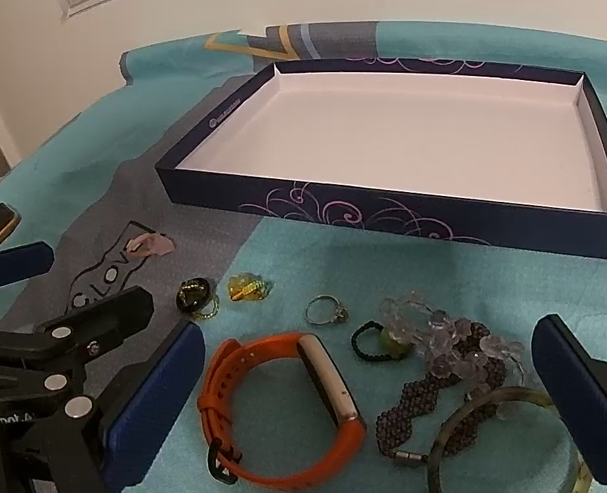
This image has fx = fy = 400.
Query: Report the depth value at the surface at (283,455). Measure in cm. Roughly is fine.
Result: 15
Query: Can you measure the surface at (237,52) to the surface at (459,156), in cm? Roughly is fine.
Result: 35
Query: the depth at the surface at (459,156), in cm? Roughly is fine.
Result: 25
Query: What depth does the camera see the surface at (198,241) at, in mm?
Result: 251
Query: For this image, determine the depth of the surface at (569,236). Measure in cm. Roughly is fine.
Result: 17
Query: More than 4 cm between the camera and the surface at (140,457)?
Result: Yep.
